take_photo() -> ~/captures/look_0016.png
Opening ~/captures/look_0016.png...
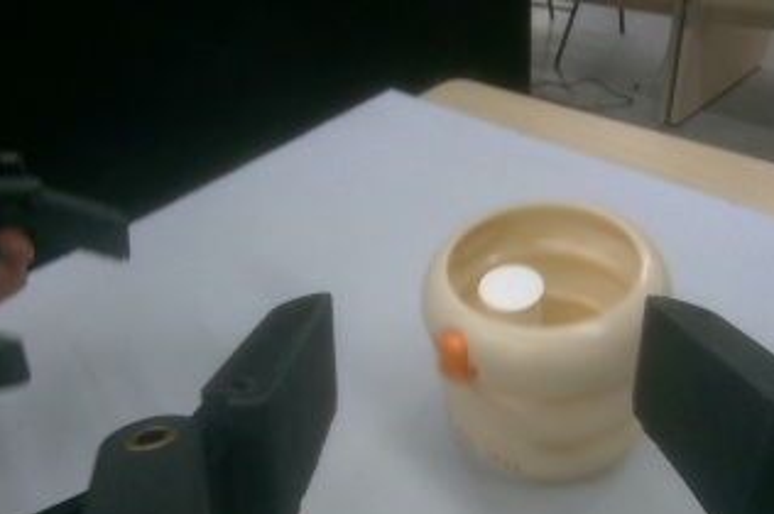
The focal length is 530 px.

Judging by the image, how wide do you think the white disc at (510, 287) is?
26 millimetres.
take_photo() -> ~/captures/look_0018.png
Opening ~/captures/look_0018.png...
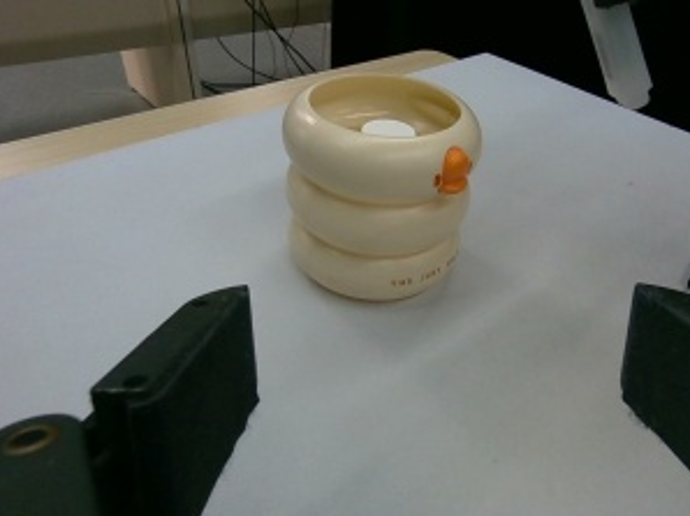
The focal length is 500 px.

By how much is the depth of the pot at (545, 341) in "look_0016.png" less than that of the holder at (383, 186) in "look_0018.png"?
41 millimetres.
